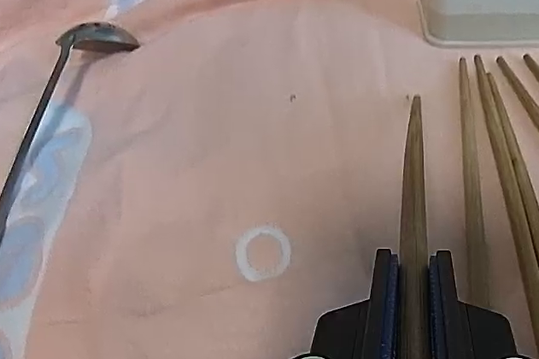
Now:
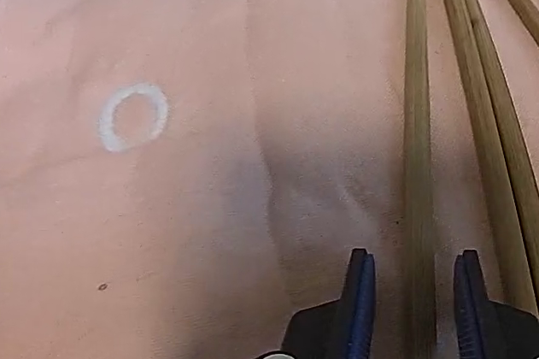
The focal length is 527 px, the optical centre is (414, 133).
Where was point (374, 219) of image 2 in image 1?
hidden
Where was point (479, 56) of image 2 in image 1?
[519, 189]
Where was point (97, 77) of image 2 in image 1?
[227, 220]
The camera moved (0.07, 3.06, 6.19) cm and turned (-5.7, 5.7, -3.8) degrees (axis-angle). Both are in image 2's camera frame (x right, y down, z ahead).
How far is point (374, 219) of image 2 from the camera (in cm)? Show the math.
In image 1: hidden, so can't triangulate
Estimated depth ≈ 13.9 cm
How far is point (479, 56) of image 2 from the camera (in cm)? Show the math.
In image 1: (519, 189)
Lens distortion: small
Corrected for the turn = (519, 189) rotated by (5.7, -5.7, 3.8) degrees = (463, 141)
Shift in y = 141 - 56 = 85 px
Pixels from centre = 141 - 133 = 8 px
Depth = (focal length × move down - pixels from centre × move ahead) / shift = (527 × 3.06 - 8 × 6.19) / 85 = (1612.62 - 49.52) / 85 = 1563.1 / 85 = 18.4 cm
